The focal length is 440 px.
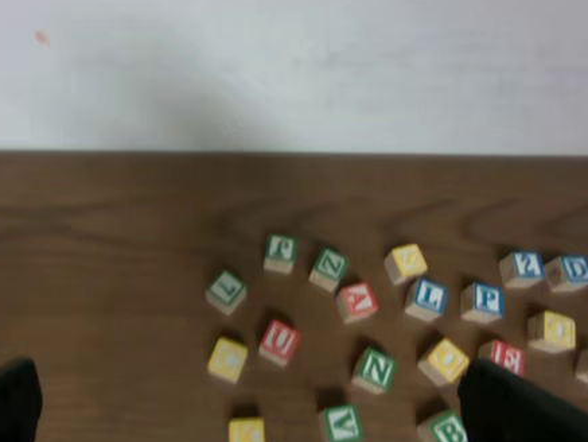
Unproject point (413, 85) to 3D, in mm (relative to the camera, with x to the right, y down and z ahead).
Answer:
(125, -143, 479)

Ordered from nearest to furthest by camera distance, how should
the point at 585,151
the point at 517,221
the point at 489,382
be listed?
the point at 489,382 < the point at 517,221 < the point at 585,151

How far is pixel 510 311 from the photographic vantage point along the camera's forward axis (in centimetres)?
49.7

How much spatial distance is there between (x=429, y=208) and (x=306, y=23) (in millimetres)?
267

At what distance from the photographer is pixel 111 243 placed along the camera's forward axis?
47.2cm

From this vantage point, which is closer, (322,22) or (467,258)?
(322,22)

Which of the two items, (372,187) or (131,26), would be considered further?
(372,187)

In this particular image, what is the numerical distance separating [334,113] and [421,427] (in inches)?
13.20

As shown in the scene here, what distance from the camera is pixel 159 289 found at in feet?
1.493

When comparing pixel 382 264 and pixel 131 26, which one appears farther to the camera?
pixel 382 264

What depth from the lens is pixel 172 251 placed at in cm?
47.7

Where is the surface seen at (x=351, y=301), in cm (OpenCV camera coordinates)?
(5.6, 8.0, 44.6)

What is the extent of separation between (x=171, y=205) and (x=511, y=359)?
0.389m

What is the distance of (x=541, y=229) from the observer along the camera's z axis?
1.815ft

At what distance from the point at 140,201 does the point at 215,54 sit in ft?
0.631

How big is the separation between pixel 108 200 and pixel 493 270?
0.450 meters

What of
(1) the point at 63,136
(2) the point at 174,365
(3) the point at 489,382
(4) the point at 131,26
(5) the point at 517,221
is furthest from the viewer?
(5) the point at 517,221

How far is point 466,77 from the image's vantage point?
47.4cm

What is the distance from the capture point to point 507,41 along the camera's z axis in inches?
17.17

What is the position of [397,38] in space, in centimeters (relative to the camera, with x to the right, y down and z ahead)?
(9.5, -17.0, 42.2)

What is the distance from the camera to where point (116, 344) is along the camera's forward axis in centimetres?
42.2

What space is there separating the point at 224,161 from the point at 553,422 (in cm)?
50.0

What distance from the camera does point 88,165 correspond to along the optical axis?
0.516 metres
